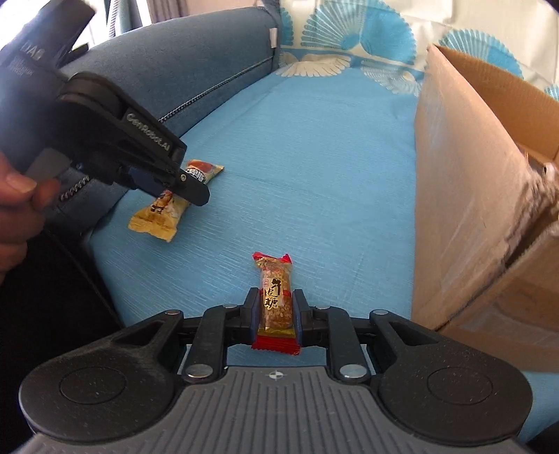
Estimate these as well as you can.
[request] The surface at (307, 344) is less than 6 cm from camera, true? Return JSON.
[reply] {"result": false}
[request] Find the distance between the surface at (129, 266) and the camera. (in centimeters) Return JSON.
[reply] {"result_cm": 19.3}
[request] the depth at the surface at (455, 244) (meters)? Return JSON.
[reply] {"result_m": 0.109}
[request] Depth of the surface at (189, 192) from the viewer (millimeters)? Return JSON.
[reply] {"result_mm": 185}
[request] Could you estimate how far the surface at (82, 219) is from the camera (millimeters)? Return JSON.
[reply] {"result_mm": 200}
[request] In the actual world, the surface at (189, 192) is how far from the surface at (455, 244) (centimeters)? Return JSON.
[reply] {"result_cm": 17.6}
